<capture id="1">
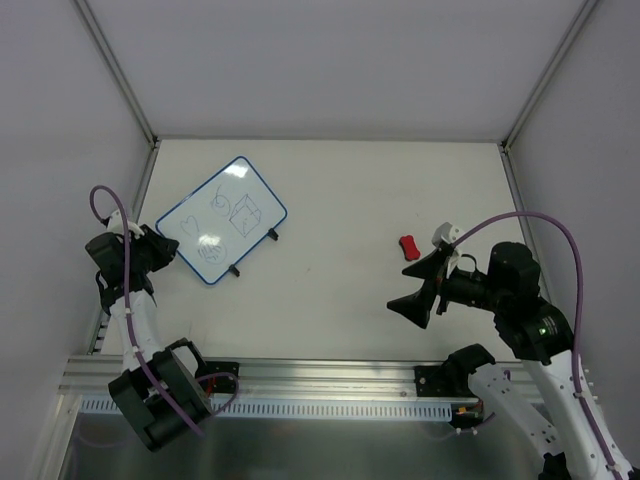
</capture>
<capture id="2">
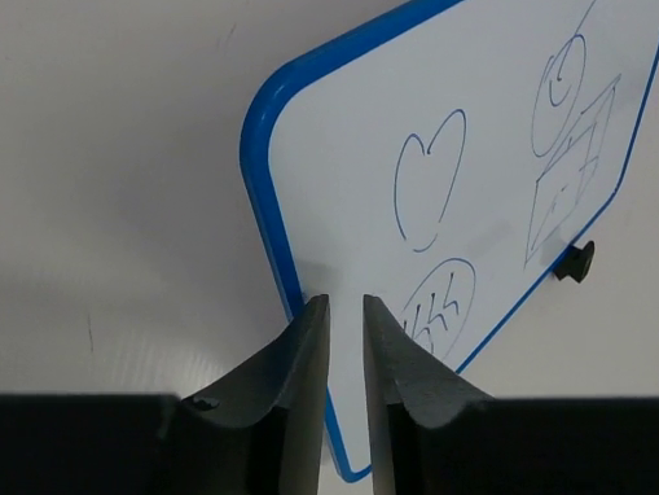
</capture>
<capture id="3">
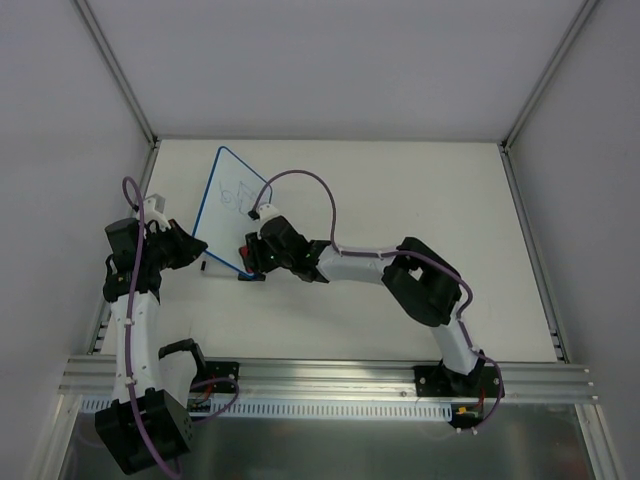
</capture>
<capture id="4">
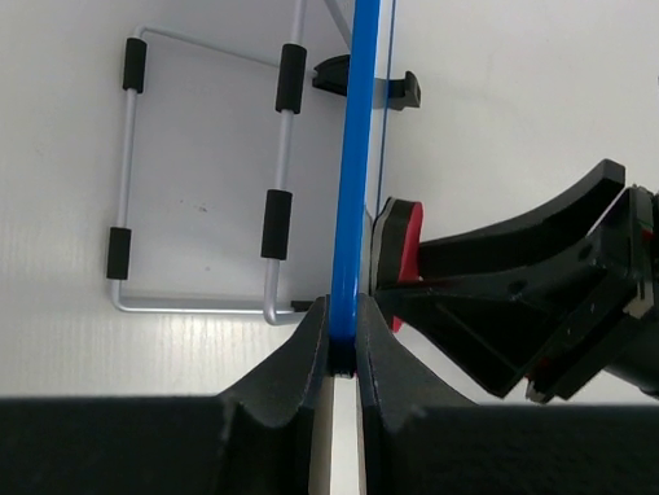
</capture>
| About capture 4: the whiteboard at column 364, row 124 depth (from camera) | 12 cm |
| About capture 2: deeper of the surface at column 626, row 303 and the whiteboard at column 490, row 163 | The surface at column 626, row 303 |
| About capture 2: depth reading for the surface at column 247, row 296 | 25 cm |
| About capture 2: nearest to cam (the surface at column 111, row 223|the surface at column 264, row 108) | The surface at column 264, row 108 |
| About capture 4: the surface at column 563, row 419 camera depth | 3 cm |
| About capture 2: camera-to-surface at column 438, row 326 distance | 23 cm |
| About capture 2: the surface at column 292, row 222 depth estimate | 13 cm |
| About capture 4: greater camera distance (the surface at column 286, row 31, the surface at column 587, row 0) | The surface at column 587, row 0 |
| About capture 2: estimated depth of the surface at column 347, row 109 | 13 cm |
